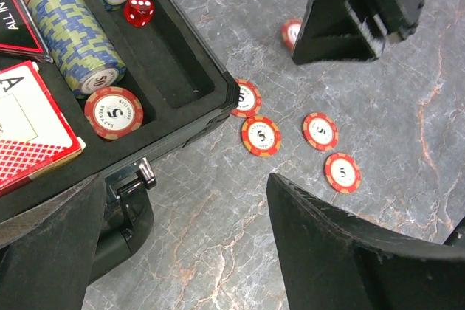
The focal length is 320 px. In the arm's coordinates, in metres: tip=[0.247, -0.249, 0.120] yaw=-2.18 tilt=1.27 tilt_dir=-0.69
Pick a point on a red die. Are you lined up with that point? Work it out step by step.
Red die: at (140, 7)
Spot straight below the gripper: (158, 211)
Offset right in the image ≈ -0.023 m
Offset up in the image ≈ 0.151 m
Image right, in the arm's axes = (cos(yaw), sin(yaw)) = (cos(-2.18), sin(-2.18)) = (-0.572, -0.820)
Image up, in the arm's axes = (-sin(yaw), cos(yaw)) = (0.820, -0.572)
Move = offset right · image right + offset up · image up = -0.023 · (-0.572, -0.820) + 0.151 · (0.820, -0.572) = (0.137, -0.068) m
Target = tip + move = (0.247, -0.249) + (0.137, -0.068) = (0.384, -0.317) m
Distance to move = √(0.137² + (-0.068)²) = 0.153 m
Lined up (within 0.02 m)? 0.153 ≥ 0.02, so no
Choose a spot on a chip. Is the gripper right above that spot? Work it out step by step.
Chip: at (260, 130)
Spot straight below the gripper: (158, 211)
Offset right in the image ≈ 0.096 m
Offset up in the image ≈ 0.081 m
Image right, in the arm's axes = (cos(yaw), sin(yaw)) = (cos(-2.18), sin(-2.18)) = (-0.572, -0.820)
Image up, in the arm's axes = (-sin(yaw), cos(yaw)) = (0.820, -0.572)
Move = offset right · image right + offset up · image up = 0.096 · (-0.572, -0.820) + 0.081 · (0.820, -0.572) = (0.012, -0.125) m
Target = tip + move = (0.247, -0.249) + (0.012, -0.125) = (0.259, -0.374) m
Distance to move = √(0.012² + (-0.125)²) = 0.126 m
Lined up (within 0.02 m)? 0.126 ≥ 0.02, so no
